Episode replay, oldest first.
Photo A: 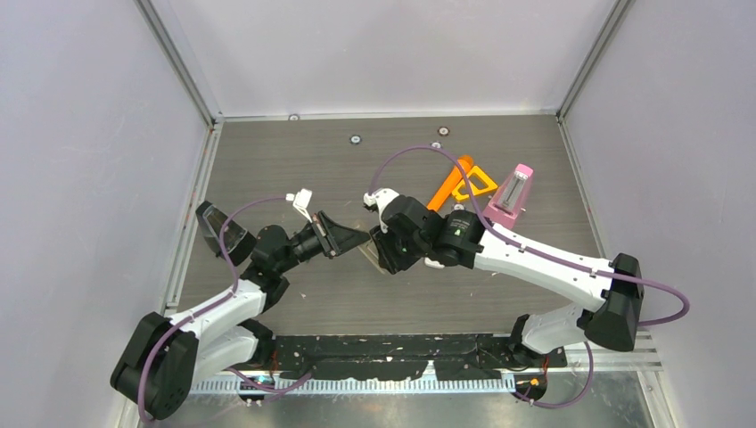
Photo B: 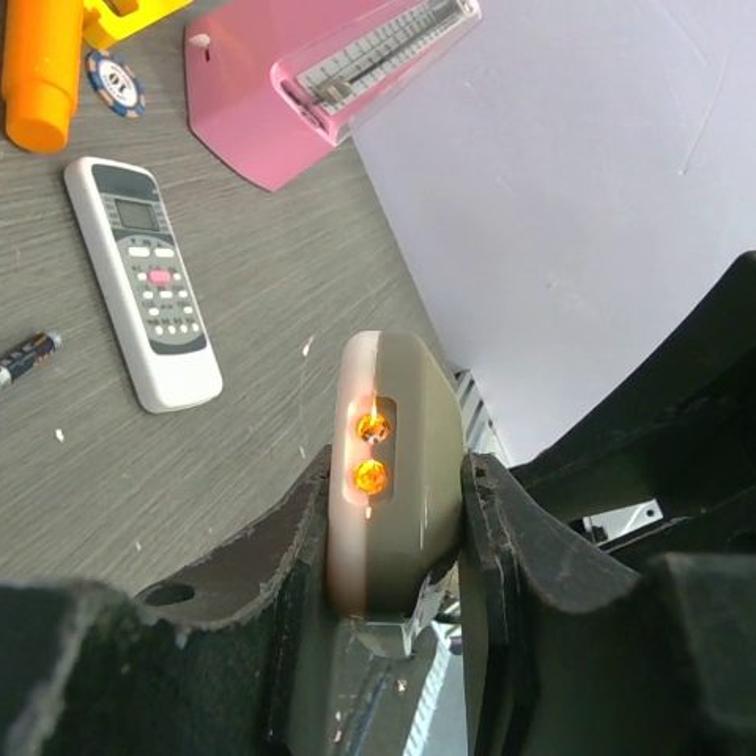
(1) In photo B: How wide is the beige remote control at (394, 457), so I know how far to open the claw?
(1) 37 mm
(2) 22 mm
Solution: 2
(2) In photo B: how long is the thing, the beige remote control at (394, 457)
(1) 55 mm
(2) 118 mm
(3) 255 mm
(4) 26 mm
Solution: 1
